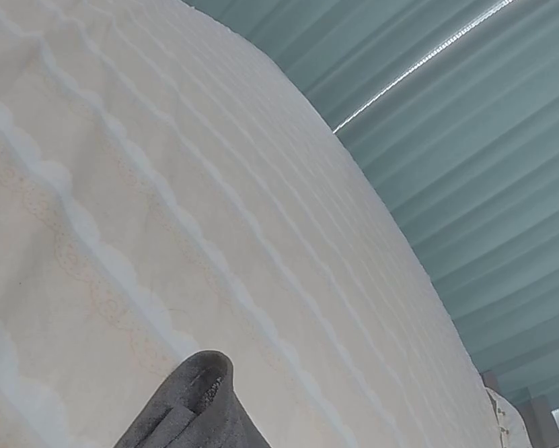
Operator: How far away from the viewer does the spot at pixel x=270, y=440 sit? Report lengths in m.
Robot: Approx. 0.174 metres
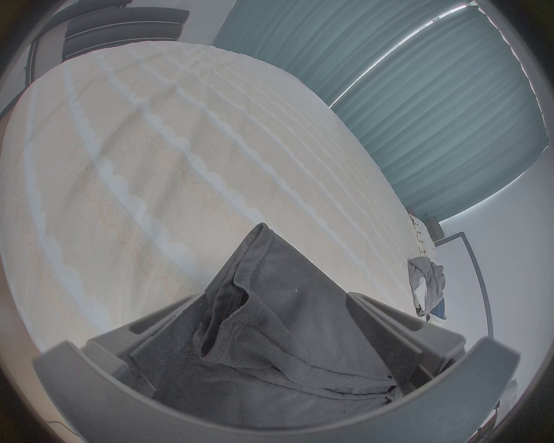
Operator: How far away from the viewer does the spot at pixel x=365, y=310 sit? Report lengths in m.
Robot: Approx. 0.067 metres
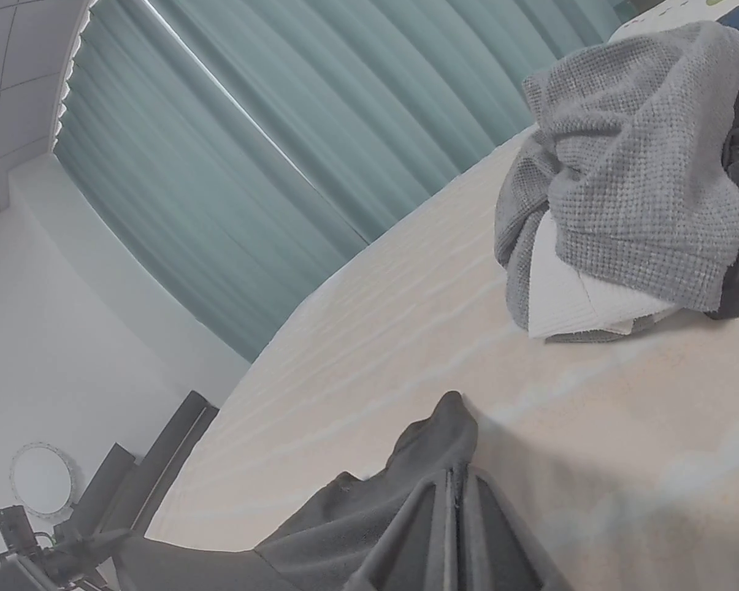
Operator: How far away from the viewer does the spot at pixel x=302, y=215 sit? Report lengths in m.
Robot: Approx. 1.621 metres
